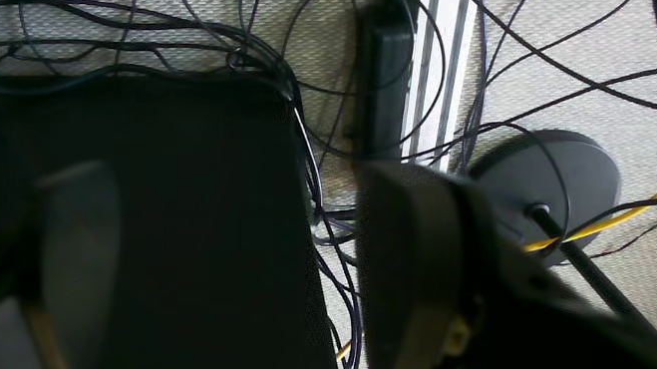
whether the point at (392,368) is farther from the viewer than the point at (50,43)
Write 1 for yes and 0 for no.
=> 0
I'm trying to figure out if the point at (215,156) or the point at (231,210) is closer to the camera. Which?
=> the point at (231,210)
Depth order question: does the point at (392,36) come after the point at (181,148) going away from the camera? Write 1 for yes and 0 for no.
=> 1
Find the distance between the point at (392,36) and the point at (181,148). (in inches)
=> 9.9 inches
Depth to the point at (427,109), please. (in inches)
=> 25.4 inches
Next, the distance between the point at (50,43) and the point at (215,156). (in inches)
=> 11.5 inches
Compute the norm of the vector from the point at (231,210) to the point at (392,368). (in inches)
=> 12.6 inches
